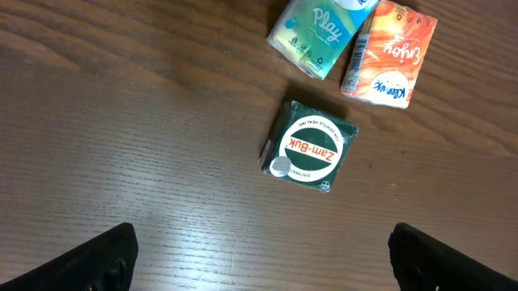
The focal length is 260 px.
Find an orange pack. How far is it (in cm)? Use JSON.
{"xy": [394, 36], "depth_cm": 20.0}
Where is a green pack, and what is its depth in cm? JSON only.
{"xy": [312, 137], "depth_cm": 20.6}
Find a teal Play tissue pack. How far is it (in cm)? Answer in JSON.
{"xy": [319, 23], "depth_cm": 18.1}
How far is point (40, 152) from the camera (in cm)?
18.9
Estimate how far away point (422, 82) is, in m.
0.250
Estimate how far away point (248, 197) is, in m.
0.236
